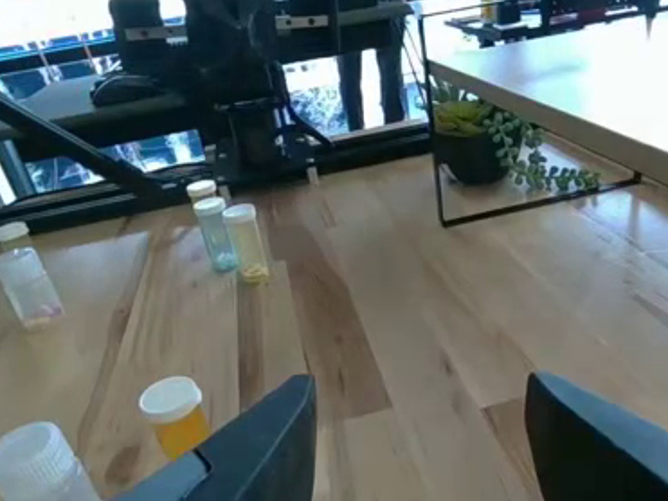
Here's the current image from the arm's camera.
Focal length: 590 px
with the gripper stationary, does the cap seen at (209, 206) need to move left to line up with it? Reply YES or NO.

NO

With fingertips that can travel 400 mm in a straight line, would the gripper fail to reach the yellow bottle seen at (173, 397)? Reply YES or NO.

NO

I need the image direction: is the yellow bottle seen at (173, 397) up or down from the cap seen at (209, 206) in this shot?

down

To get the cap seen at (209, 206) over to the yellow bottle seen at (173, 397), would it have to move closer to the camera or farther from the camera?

closer

